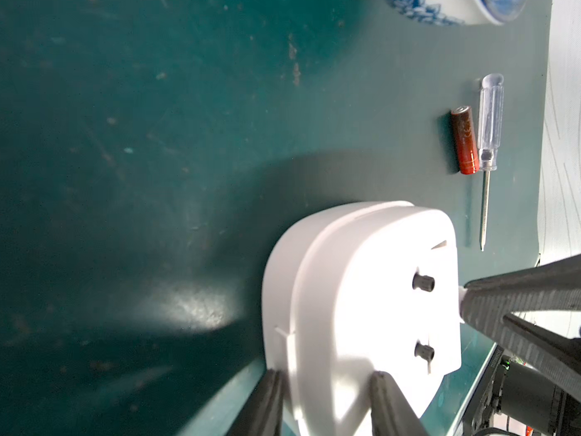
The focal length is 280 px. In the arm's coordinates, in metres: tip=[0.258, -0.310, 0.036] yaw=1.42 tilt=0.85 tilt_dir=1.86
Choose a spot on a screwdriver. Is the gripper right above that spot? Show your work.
Screwdriver: at (491, 97)
Where the gripper would land: (328, 387)
Gap right in the picture ≈ 0.212 m
Gap up in the picture ≈ 0.132 m
Picture right, in the arm's axes = (cos(yaw), sin(yaw)) = (cos(1.42), sin(1.42)) = (0.150, 0.989)
Picture up, in the arm's axes = (-sin(yaw), cos(yaw)) = (-0.989, 0.150)
Move = gap right × picture right + gap up × picture up = 0.212 × (0.150, 0.989) + 0.132 × (-0.989, 0.150) = (-0.099, 0.229) m
Target = tip + move = (0.258, -0.310) + (-0.099, 0.229) = (0.159, -0.081) m
Length of the move = √((-0.099)² + 0.229²) = 0.249 m
Lined up (within 0.02 m)? 0.249 ≥ 0.02, so no
